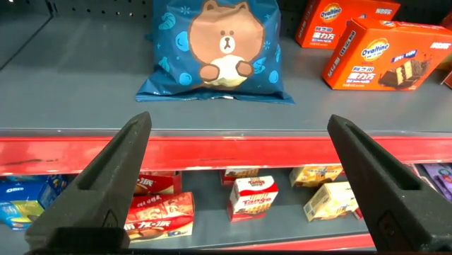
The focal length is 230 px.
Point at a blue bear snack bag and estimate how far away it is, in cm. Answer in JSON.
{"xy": [217, 49], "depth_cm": 28.2}
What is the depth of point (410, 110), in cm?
37.9
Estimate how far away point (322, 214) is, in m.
0.646
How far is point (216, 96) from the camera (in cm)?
32.4
